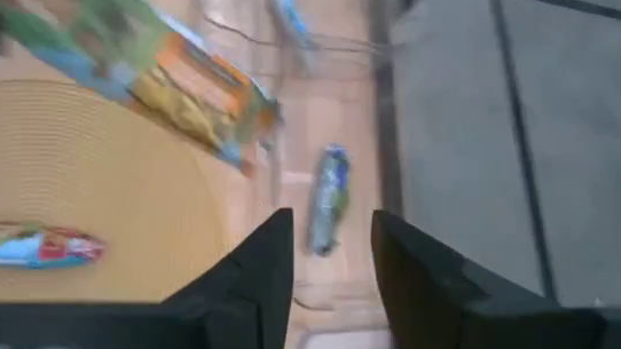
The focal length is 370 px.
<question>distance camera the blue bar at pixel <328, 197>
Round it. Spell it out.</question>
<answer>Forty centimetres</answer>
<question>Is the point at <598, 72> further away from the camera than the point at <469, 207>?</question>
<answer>Yes</answer>
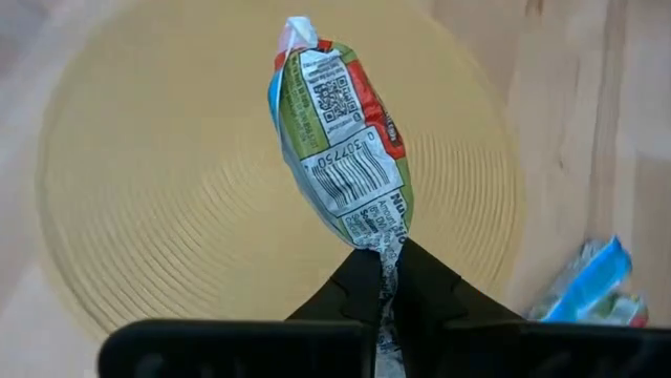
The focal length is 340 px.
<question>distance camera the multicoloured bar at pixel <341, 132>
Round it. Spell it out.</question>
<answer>Ten centimetres</answer>
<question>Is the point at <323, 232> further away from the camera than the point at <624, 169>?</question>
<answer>No</answer>
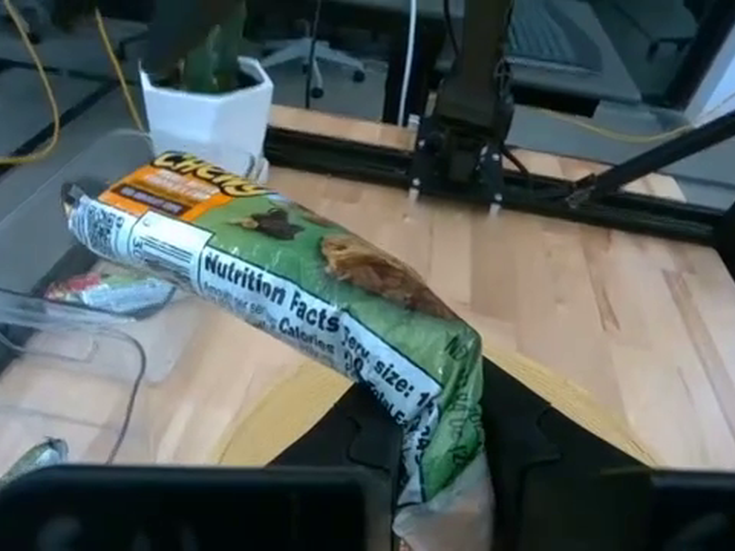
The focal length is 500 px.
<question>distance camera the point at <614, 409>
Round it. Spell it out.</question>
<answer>Forty-five centimetres</answer>
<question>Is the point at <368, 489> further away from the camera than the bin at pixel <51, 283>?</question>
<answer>No</answer>
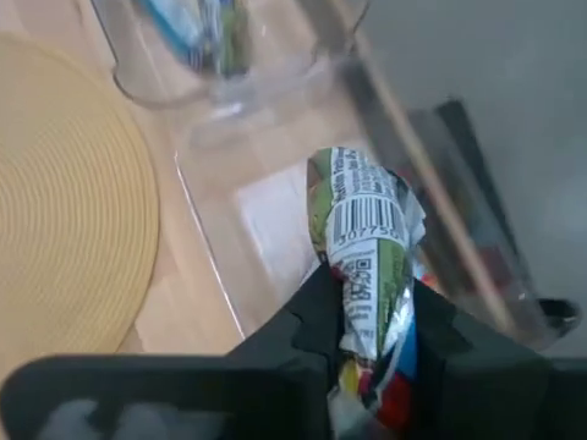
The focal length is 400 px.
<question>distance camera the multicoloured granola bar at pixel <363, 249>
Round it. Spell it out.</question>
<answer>Eight centimetres</answer>
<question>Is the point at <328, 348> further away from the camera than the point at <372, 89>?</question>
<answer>No</answer>
